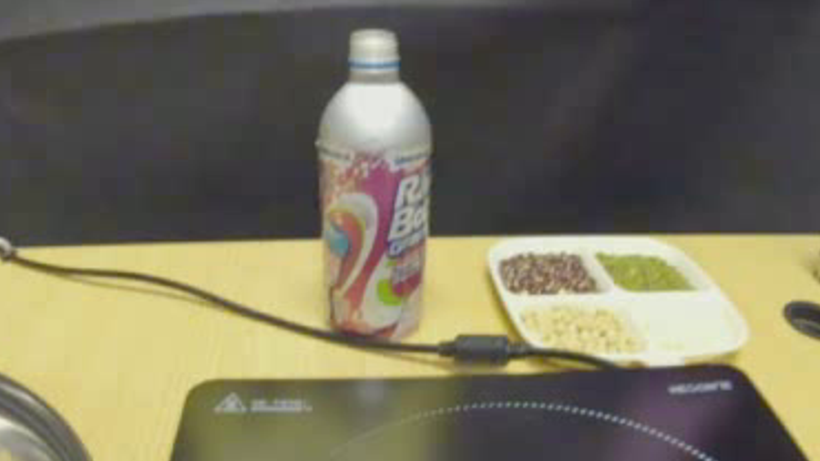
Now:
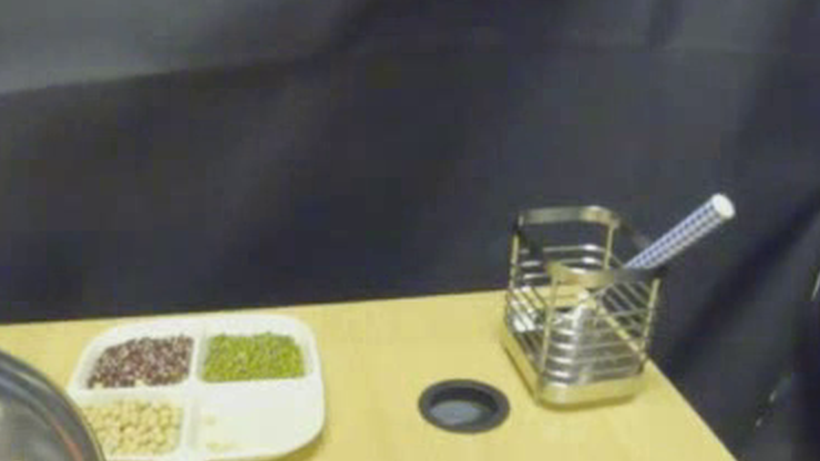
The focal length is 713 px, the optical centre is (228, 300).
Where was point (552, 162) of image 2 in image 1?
[796, 129]
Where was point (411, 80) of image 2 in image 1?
[704, 46]
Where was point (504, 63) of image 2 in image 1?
[771, 40]
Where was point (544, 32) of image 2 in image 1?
[799, 18]
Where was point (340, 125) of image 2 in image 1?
[647, 77]
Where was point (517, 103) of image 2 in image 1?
[778, 76]
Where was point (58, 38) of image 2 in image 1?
out of view
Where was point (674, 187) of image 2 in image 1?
out of view
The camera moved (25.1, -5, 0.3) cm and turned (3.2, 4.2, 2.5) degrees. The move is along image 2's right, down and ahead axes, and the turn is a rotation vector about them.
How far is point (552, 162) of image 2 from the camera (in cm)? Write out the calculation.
Match in image 1: (796, 129)
Lens distortion: too large to triangulate
Depth by eye ≈ 60.1 cm
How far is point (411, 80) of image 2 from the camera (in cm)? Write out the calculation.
Match in image 1: (704, 46)
Lens distortion: too large to triangulate
Depth by eye ≈ 58.2 cm
